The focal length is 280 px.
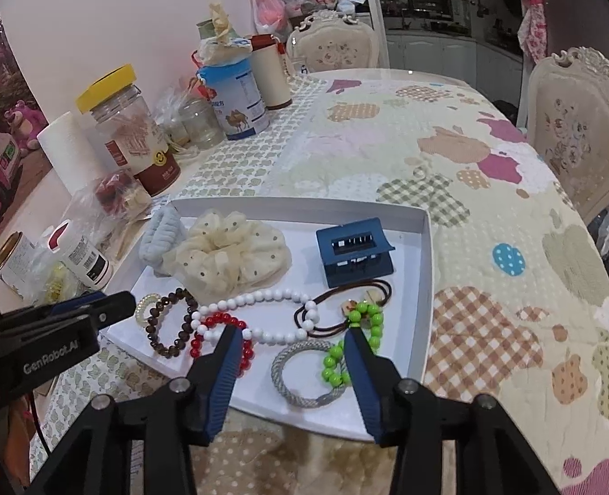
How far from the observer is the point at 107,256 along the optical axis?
35.5 centimetres

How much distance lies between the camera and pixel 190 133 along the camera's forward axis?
535 mm

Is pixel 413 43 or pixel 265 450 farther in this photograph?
pixel 413 43

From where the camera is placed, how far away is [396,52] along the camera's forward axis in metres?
2.338

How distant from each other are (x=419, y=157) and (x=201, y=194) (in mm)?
341

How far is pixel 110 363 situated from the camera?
233 mm

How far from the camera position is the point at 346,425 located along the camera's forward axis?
16.5 centimetres

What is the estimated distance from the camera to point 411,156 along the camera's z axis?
36.9 cm

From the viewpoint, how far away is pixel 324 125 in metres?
0.489

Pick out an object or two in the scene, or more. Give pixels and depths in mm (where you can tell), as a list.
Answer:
- tangled white necklace [258, 315]
- patchwork tablecloth [473, 189]: 300 mm
- grey hair tie [303, 375]

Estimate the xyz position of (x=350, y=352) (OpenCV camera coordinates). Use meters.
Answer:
(0.021, 0.046, 0.113)

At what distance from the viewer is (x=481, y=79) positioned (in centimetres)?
211.4

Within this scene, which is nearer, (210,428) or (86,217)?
(210,428)

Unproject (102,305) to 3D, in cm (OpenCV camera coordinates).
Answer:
(-12.8, 3.5, 13.7)

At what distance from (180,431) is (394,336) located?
18.3cm

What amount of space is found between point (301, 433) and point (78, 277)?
0.360m

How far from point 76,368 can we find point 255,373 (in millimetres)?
253

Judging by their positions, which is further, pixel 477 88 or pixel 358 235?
pixel 477 88
